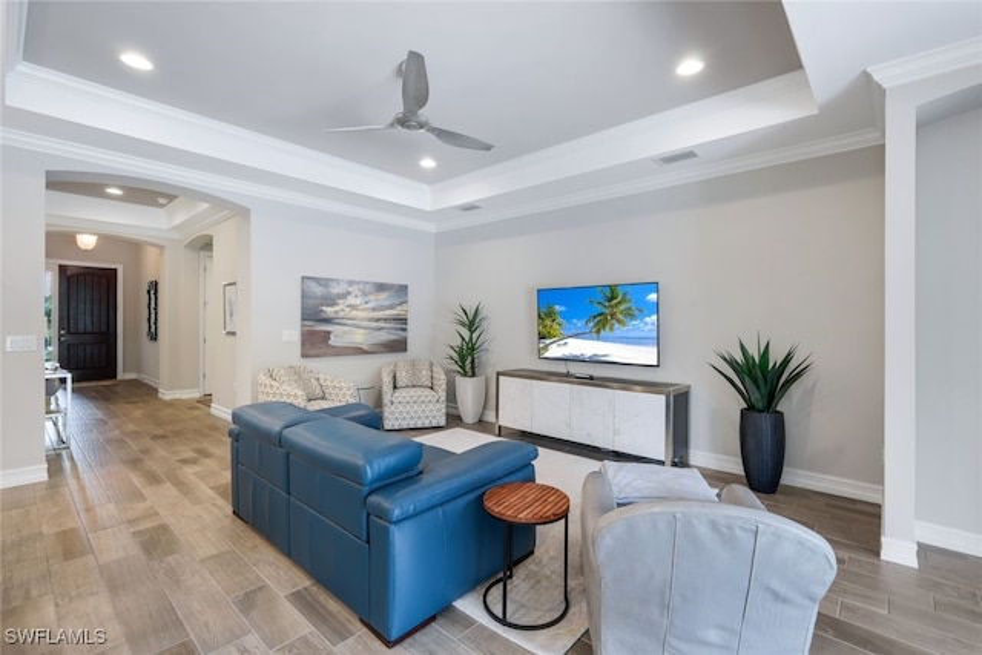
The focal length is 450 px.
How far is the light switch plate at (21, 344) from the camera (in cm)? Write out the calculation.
Opposite edges: (5, 343), (38, 342)
Real size ~ 26.6 cm
Size in pixels = sqrt((38 - 5)**2 + (343 - 342)**2) = 33 px
Distance from the camera = focal length * real size / size in pixels = 450 * 26.6 / 33 = 362.7 cm
